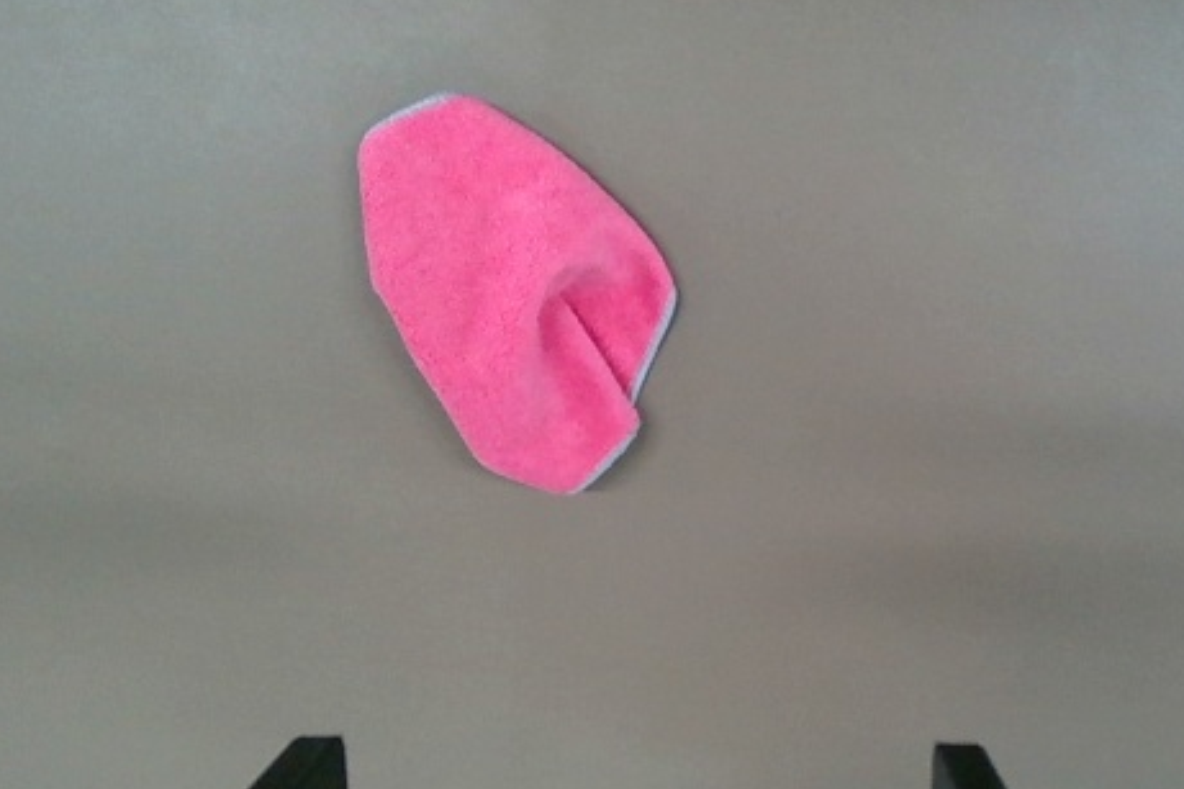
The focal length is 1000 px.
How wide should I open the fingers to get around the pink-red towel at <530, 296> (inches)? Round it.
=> Approx. 6 inches
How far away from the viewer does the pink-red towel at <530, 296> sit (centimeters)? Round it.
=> Approx. 53 centimeters
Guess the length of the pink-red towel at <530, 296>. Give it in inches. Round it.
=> Approx. 9 inches
